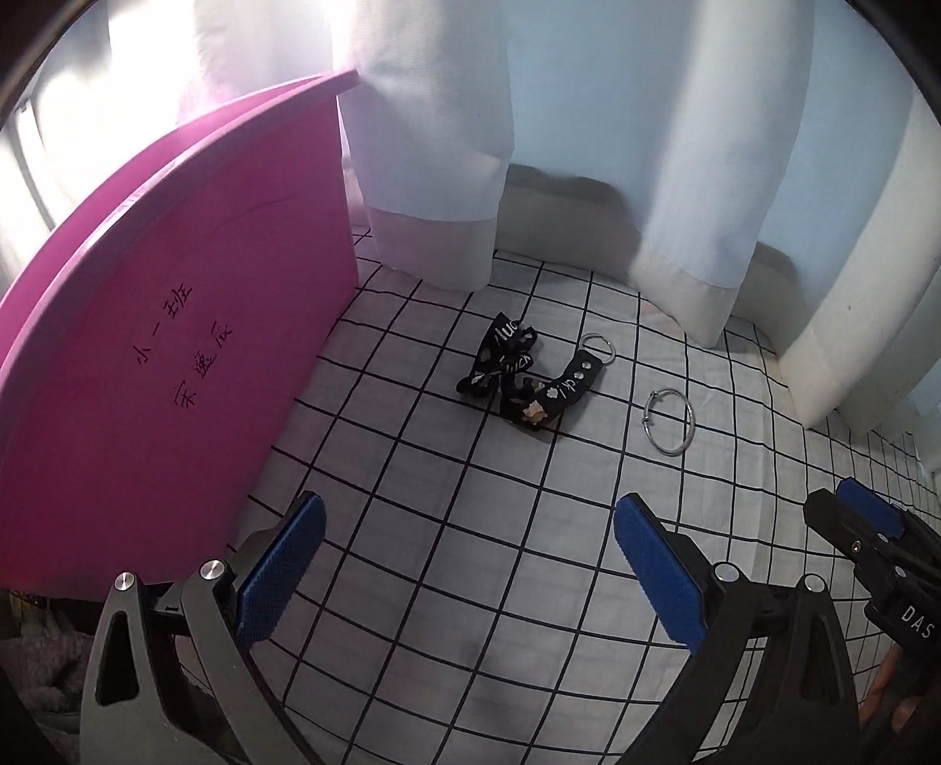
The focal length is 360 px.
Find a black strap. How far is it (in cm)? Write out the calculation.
Location: (501, 354)
Edge pixels: (481, 397), (520, 328)
Span in the image = √((520 - 481)² + (397 - 328)²) = 79 px
Physical span ≈ 5.3 cm
Depth = focal length × physical span / span in the image = 360 × 5.3 / 79 = 24.2 cm
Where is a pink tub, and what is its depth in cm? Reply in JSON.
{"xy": [164, 330], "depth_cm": 10.6}
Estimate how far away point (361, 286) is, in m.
0.300
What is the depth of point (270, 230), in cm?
15.4
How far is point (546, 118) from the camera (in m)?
0.216
